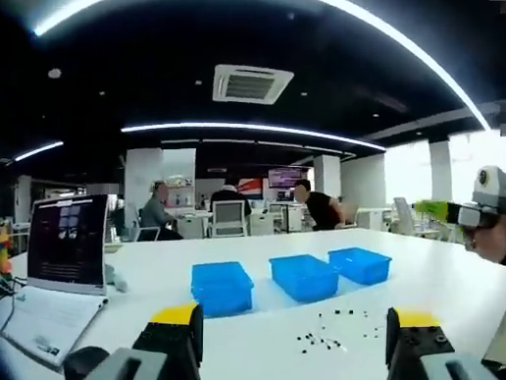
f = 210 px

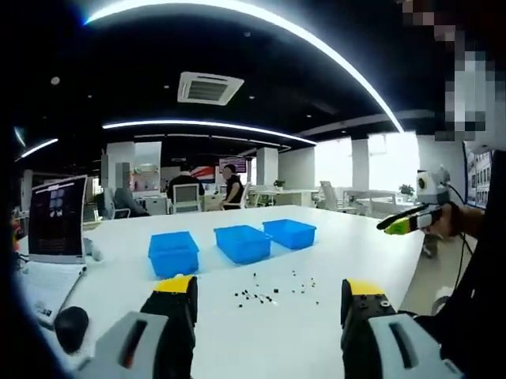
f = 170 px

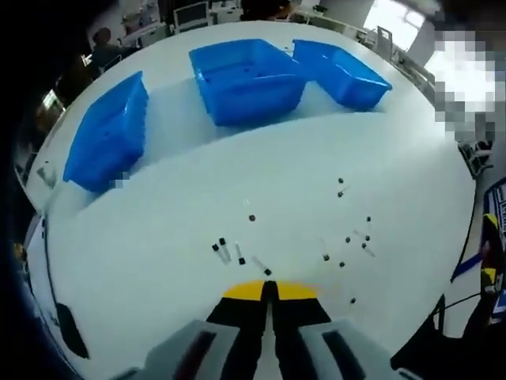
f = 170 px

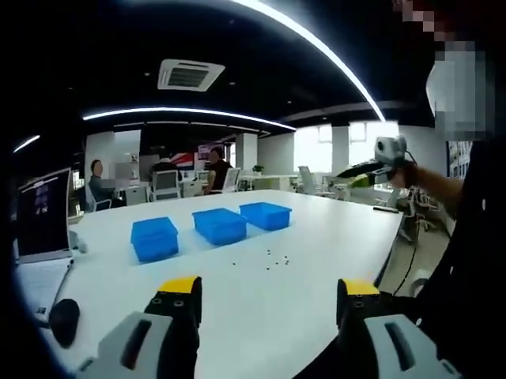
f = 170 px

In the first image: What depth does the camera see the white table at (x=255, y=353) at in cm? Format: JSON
{"answer_cm": 21.7}
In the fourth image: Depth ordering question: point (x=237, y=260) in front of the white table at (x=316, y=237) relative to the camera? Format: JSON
{"answer": true}
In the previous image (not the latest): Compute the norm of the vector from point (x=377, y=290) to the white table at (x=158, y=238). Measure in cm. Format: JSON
{"answer_cm": 21.4}
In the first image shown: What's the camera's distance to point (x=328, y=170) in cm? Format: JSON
{"answer_cm": 492.6}
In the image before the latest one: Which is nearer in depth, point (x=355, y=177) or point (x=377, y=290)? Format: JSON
{"answer": "point (x=377, y=290)"}
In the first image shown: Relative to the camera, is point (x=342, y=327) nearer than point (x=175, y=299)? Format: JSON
{"answer": true}
